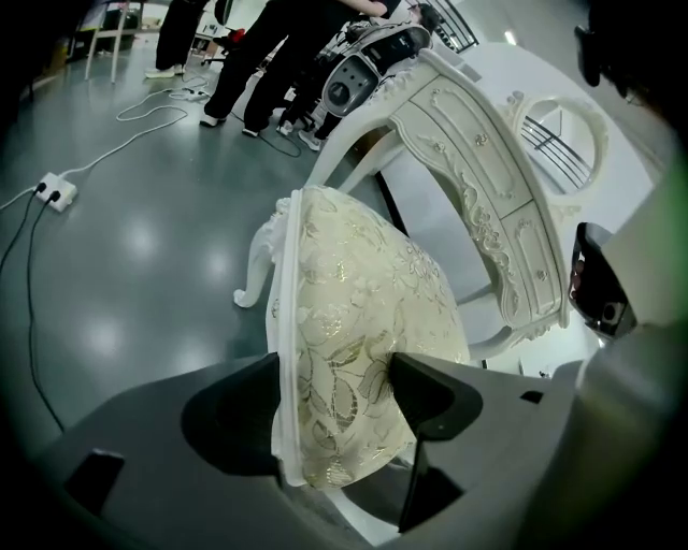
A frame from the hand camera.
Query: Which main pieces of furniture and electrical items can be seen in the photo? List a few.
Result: Dressing table, mirror, upholstered seat, power strip, cables
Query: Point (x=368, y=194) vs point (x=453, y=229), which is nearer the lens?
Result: Point (x=453, y=229).
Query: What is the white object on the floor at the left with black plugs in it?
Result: A power strip
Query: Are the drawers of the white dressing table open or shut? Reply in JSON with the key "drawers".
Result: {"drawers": "shut"}
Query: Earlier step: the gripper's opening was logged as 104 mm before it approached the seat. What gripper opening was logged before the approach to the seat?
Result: 104 mm
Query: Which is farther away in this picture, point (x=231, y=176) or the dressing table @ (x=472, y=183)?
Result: Point (x=231, y=176).
